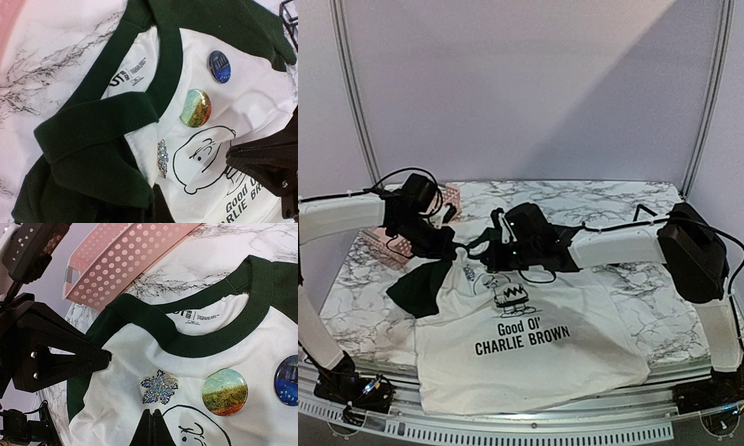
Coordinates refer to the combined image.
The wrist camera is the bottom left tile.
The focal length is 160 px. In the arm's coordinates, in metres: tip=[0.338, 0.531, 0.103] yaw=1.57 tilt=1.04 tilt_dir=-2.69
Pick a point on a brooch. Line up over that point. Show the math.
Brooch: at (159, 389)
Going straight down, the gripper lands at: (192, 409)
Gap right in the picture ~ -0.034 m
Gap up in the picture ~ 0.025 m
Picture right, in the arm's axes = (cos(yaw), sin(yaw)) = (cos(1.57), sin(1.57)) = (0.001, 1.000)
Picture up, in the arm's axes = (-sin(yaw), cos(yaw)) = (-1.000, 0.001)
Move = gap right * picture right + gap up * picture up = -0.034 * (0.001, 1.000) + 0.025 * (-1.000, 0.001) = (-0.025, -0.034) m
New position = tip + move = (0.338, 0.531) + (-0.025, -0.034) = (0.313, 0.497) m
Distance to move = sqrt((-0.025)**2 + (-0.034)**2) = 0.042 m
Lined up to begin with (within 0.02 m)? 0.042 >= 0.02, so no
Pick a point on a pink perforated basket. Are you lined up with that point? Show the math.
Pink perforated basket: at (126, 255)
Going straight down, the gripper lands at: (192, 409)
Gap right in the picture ~ -0.052 m
Gap up in the picture ~ 0.219 m
Picture right, in the arm's axes = (cos(yaw), sin(yaw)) = (cos(1.57), sin(1.57)) = (0.001, 1.000)
Picture up, in the arm's axes = (-sin(yaw), cos(yaw)) = (-1.000, 0.001)
Move = gap right * picture right + gap up * picture up = -0.052 * (0.001, 1.000) + 0.219 * (-1.000, 0.001) = (-0.219, -0.052) m
New position = tip + move = (0.338, 0.531) + (-0.219, -0.052) = (0.119, 0.479) m
Distance to move = sqrt((-0.219)**2 + (-0.052)**2) = 0.225 m
Lined up (within 0.02 m)? 0.225 >= 0.02, so no
